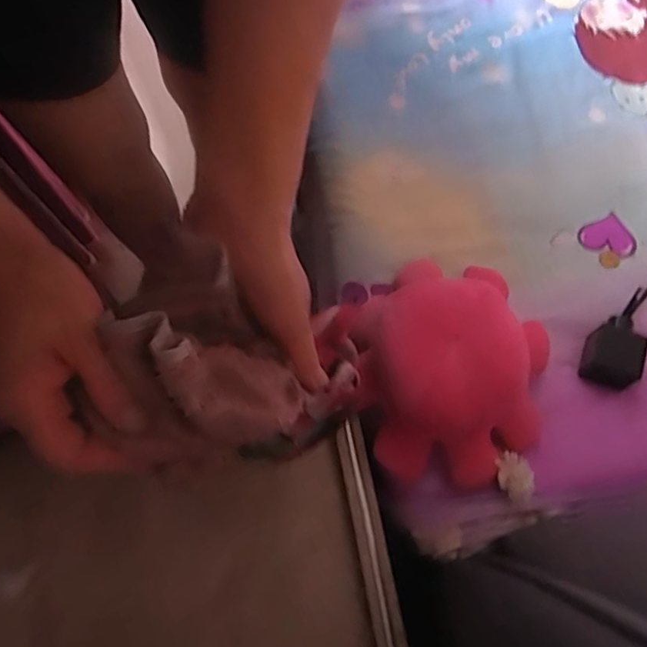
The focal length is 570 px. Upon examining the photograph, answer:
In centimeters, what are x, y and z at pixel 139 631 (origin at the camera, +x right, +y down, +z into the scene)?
(-16.1, 26.9, 50.8)

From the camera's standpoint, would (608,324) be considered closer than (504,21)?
Yes

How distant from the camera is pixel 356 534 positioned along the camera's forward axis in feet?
1.695

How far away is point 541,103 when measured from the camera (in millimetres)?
646

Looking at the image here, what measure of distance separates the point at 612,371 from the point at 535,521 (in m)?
0.159

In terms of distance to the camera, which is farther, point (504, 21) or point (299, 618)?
point (504, 21)

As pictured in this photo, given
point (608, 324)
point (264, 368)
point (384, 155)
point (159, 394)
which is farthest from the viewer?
point (384, 155)

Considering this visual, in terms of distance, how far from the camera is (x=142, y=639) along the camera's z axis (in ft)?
1.665

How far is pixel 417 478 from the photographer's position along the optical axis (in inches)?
19.84

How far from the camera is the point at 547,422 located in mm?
532

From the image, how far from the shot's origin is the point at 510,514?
48.9cm

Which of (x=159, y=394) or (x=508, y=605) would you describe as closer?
(x=159, y=394)

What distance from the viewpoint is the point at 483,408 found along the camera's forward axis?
447mm

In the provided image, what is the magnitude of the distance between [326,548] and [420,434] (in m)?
0.137

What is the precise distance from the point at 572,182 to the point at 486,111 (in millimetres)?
125

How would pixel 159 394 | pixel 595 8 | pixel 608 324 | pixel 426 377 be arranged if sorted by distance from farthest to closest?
pixel 595 8, pixel 608 324, pixel 426 377, pixel 159 394

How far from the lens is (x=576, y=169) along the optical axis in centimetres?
62.8

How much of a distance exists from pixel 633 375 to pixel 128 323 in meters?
0.465

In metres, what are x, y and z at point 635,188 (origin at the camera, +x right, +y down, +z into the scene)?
(0.344, -0.150, 0.625)

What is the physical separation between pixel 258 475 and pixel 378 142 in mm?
376

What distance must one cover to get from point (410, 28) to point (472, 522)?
1.817 ft

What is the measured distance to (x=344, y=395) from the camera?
388 mm

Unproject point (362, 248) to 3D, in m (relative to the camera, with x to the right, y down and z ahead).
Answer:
(0.041, -0.079, 0.599)
